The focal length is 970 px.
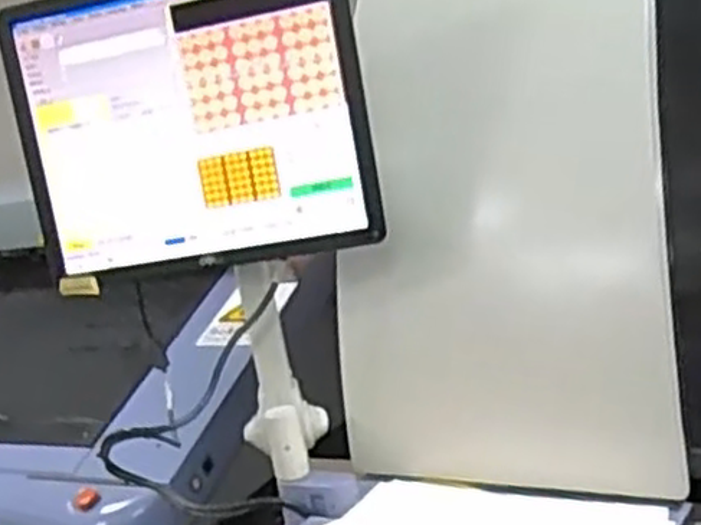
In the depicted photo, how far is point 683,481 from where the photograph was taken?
3.105ft

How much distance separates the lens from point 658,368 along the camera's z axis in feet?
3.144

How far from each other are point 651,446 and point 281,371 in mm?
399

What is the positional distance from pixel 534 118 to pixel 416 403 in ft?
1.090

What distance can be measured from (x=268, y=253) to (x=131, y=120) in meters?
0.201

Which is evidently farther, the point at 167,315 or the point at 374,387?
the point at 167,315

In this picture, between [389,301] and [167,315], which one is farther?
[167,315]

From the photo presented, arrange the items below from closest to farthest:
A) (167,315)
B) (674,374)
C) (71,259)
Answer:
1. (674,374)
2. (71,259)
3. (167,315)

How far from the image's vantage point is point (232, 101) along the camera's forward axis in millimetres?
991

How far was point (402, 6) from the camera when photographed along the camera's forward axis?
113.9 cm

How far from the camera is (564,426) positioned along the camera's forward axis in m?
1.007

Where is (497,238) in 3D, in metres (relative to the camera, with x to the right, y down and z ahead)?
(0.157, -0.026, 1.062)

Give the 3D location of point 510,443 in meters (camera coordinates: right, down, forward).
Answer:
(0.169, 0.193, 1.030)

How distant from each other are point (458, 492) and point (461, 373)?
12.9 cm

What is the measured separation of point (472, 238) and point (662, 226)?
0.201 meters

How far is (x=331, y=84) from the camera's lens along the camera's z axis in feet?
3.201

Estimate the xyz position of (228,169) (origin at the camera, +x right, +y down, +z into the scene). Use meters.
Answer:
(-0.127, -0.097, 1.002)

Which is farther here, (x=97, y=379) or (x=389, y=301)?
(x=97, y=379)

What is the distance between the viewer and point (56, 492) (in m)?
1.637

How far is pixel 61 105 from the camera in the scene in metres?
1.022

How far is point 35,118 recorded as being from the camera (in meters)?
1.023

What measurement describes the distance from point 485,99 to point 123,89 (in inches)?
15.62

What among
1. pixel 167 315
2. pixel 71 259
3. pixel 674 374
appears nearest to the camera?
pixel 674 374
